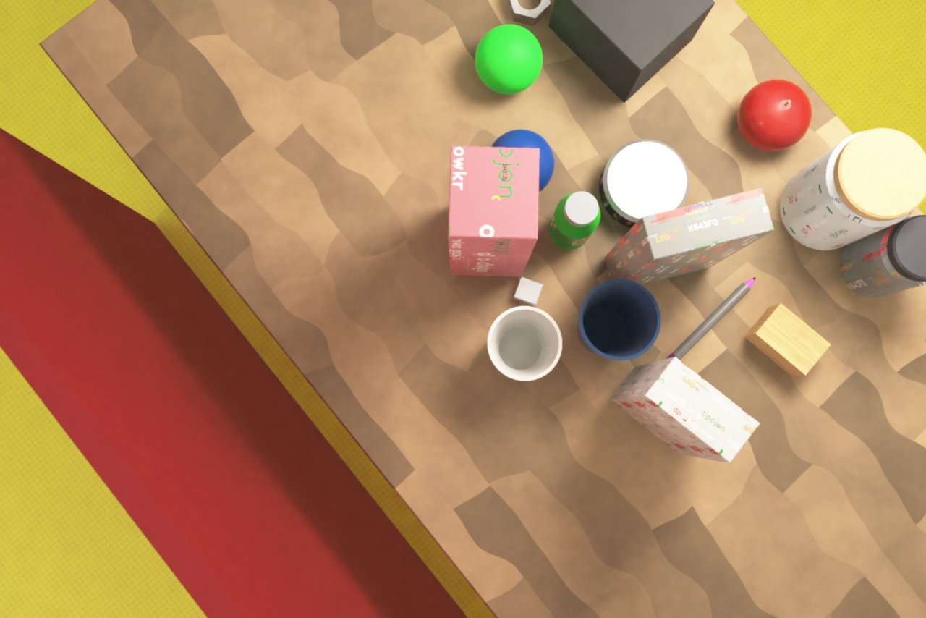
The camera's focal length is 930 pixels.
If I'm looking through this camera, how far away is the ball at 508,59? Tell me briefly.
34.8 in.
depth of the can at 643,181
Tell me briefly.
Roughly 35.5 in from the viewpoint.
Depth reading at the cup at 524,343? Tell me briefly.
Around 36.0 in.
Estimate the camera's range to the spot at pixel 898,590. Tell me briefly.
Roughly 35.2 in from the viewpoint.
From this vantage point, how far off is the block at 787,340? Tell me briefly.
It's 34.8 in away.
